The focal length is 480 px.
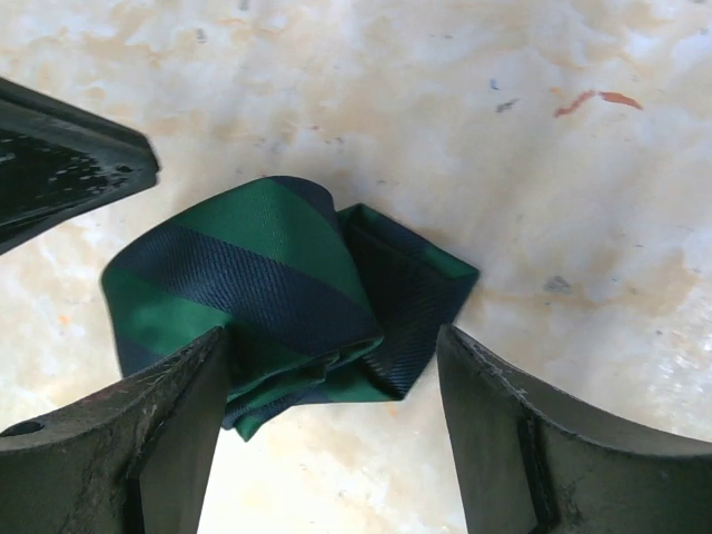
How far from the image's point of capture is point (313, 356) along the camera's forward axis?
13.6cm

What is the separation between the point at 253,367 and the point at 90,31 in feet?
0.61

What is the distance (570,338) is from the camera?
0.494ft

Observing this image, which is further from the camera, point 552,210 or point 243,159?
point 243,159

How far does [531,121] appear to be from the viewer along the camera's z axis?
0.15 m

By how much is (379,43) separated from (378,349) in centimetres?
10.5

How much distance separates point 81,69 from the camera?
8.94 inches

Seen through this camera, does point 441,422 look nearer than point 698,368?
No

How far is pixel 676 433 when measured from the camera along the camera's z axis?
0.14m

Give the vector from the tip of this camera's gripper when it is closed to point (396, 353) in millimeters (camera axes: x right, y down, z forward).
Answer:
(21, 8, 18)

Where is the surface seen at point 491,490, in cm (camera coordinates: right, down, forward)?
(2.8, 4.6, 9.9)

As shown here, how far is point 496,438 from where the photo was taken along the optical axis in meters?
0.10

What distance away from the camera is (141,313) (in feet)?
0.49

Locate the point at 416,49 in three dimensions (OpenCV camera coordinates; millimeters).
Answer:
(20, -72, 159)

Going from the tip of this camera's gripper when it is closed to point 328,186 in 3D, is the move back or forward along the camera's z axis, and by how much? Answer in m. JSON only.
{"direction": "forward", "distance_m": 0.031}

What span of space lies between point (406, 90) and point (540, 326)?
0.09 metres

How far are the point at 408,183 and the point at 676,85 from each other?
3.15 inches

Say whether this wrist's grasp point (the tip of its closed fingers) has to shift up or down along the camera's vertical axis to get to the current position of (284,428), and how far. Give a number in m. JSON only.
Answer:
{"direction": "down", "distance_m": 0.048}

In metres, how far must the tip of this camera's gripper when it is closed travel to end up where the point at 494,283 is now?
0.06

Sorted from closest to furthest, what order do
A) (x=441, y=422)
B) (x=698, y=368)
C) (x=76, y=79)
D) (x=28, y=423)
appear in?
(x=28, y=423)
(x=698, y=368)
(x=441, y=422)
(x=76, y=79)

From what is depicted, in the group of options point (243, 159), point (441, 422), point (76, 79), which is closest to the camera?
point (441, 422)

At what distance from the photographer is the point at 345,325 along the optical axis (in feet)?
0.46

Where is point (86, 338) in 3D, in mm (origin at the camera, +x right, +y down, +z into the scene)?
(-145, 38, 253)

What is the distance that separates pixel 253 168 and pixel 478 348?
11.7cm

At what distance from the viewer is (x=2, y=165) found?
118mm

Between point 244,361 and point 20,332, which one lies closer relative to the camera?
point 244,361

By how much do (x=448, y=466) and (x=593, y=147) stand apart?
118 mm
